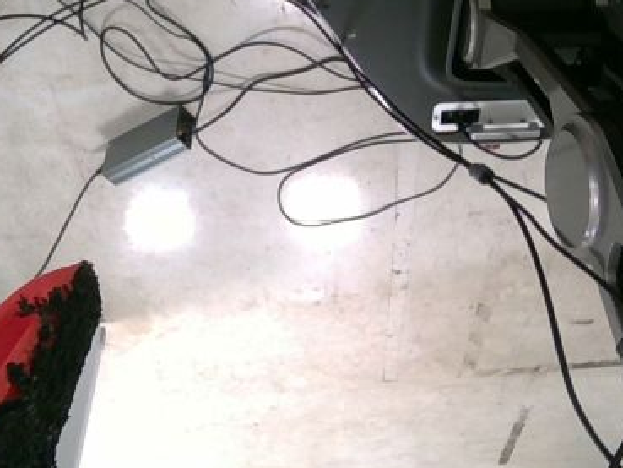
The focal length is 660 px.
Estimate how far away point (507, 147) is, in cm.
115.9
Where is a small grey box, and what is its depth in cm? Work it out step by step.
Location: (149, 144)
Opposite edges: (101, 169), (195, 120)
Size in pixels = sqrt((195 - 101)^2 + (169 - 120)^2) = 106 px
Actual size: about 22.6 cm
Depth = focal length * actual size / size in pixels = 660 * 22.6 / 106 = 140.7 cm
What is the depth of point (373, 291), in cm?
189.1
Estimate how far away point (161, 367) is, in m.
2.179
